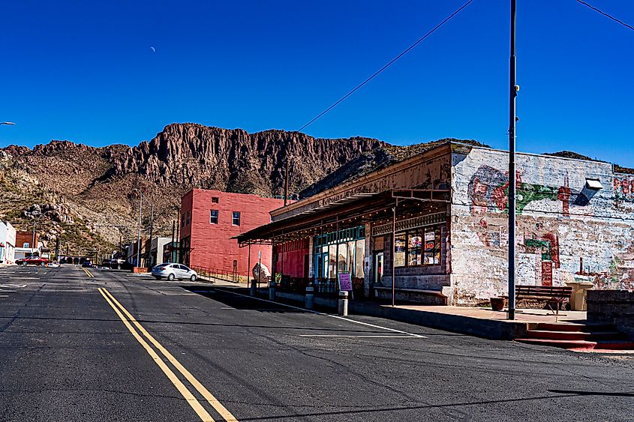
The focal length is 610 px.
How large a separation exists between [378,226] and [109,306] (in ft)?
42.2

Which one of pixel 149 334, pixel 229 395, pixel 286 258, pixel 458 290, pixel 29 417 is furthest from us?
pixel 286 258

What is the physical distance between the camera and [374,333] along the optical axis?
51.6 ft

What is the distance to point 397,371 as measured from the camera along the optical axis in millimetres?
9641

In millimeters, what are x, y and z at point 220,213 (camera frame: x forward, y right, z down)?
(66750, -10631, 247)

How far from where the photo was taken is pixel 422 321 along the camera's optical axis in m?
18.7

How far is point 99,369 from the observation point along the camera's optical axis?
29.0 ft

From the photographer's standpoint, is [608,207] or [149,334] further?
[608,207]

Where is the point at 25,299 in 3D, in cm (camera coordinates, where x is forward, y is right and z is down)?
(2184, -1049, 318)

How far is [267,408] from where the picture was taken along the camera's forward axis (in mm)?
6746

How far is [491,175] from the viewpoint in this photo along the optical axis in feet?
76.9

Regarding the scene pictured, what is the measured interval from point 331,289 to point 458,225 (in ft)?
36.7

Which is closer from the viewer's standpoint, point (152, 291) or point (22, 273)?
point (152, 291)

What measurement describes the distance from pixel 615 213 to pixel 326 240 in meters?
15.8

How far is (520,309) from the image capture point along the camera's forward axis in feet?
68.7

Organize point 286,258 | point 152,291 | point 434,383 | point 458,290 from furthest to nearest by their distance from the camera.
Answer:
point 286,258 > point 152,291 > point 458,290 > point 434,383

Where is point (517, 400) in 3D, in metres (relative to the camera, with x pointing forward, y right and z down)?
(7.76, 2.56, 2.42)

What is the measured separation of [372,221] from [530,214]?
305 inches

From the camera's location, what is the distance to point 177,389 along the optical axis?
751 cm

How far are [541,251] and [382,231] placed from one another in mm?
7171

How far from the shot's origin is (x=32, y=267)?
72.4 m

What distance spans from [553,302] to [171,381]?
16613 mm

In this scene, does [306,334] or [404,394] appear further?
[306,334]
